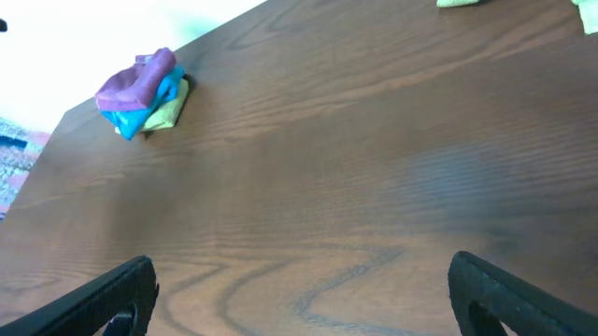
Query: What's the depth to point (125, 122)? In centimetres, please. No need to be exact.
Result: 54 cm
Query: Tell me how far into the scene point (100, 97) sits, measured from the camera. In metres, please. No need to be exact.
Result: 0.56 m
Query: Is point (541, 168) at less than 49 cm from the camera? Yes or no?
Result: yes
